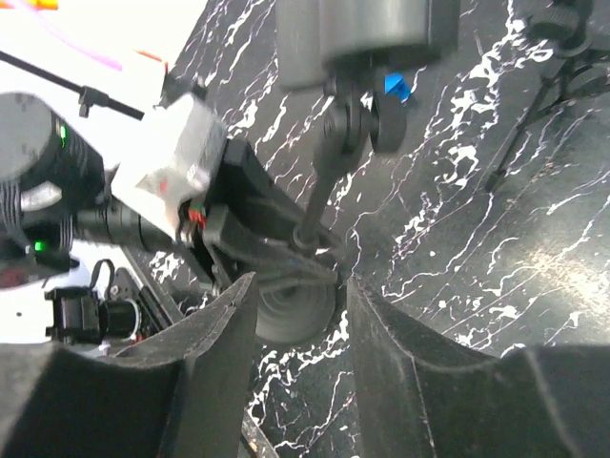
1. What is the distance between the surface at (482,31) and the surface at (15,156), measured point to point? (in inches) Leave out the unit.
15.9
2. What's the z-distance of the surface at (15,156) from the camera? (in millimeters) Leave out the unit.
184
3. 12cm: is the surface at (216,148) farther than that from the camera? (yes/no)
yes
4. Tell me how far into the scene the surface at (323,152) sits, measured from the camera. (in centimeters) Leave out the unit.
16.4
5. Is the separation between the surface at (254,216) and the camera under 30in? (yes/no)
yes
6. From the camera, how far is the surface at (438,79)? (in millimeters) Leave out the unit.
387
